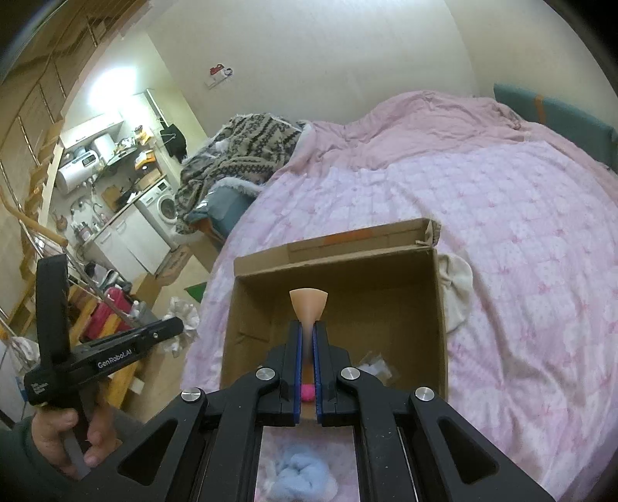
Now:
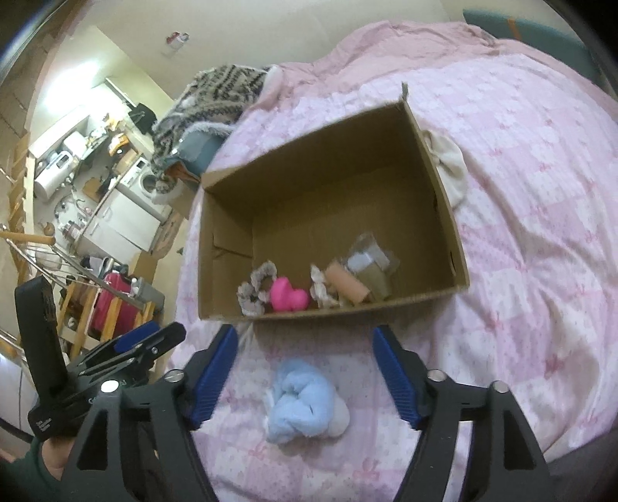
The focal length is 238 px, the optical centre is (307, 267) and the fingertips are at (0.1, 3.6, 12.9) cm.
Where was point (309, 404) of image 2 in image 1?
[309, 480]
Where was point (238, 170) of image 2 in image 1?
[271, 270]
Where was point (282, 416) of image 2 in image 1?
[285, 486]
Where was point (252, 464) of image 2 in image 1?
out of view
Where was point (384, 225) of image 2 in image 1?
[391, 341]
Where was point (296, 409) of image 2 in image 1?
[298, 483]
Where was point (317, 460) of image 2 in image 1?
out of view
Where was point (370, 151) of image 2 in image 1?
[392, 276]
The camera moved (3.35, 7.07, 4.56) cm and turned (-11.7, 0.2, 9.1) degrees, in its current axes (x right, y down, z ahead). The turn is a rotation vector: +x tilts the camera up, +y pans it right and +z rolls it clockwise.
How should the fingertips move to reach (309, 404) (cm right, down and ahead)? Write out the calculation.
In image 1: (309, 480)
Lens distortion: too large to triangulate
Estimated depth ≈ 18.3 cm
Right of the camera ≈ 0.2 cm
Down from the camera ≈ 11.9 cm
From the fingertips = (right, down, depth) - fingertips = (0.2, 11.9, 18.3) - (0.1, 3.6, 12.9) = (0.1, 8.3, 5.4) cm
Would the fingertips close on that exact spot? no
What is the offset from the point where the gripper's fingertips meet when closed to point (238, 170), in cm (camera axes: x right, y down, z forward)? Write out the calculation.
In image 1: (271, 270)
Lens distortion: too large to triangulate
Estimated depth ≈ 27.3 cm
Right of the camera ≈ -8.6 cm
Down from the camera ≈ -12.2 cm
From the fingertips = (right, down, depth) - fingertips = (-8.6, -12.2, 27.3) - (0.1, 3.6, 12.9) = (-8.7, -15.8, 14.4) cm
Would the fingertips close on that exact spot? no
